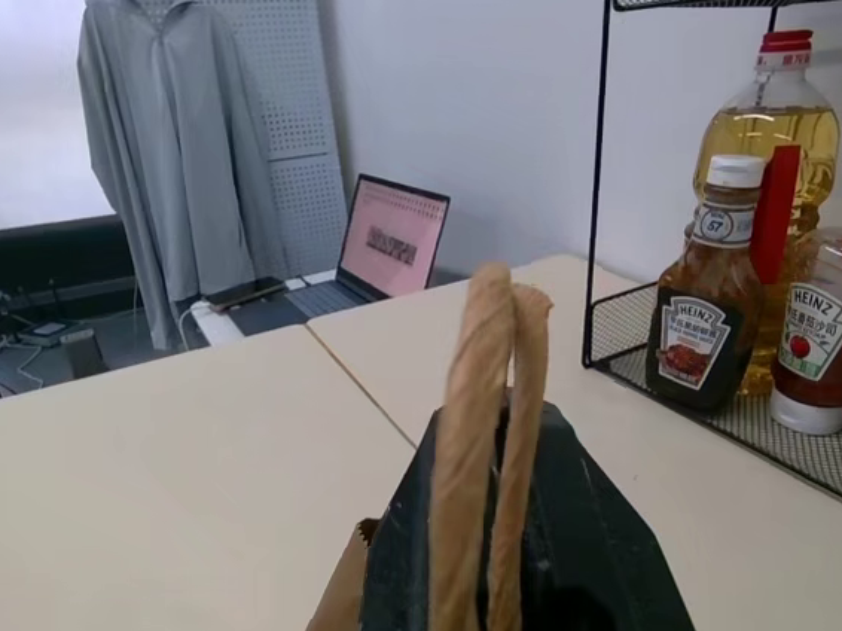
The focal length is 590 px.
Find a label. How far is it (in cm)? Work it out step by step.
Location: (817, 328)
Edge pixels: (786, 320), (840, 347)
Span in pixels = sqrt((840 - 786)^2 + (347 - 320)^2) = 60 px
Actual span: about 3.8 cm
Distance = focal length * actual span / span in pixels = 590 * 3.8 / 60 = 37.4 cm
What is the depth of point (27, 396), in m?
0.572
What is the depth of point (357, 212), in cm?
128.0
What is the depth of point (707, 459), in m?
0.414
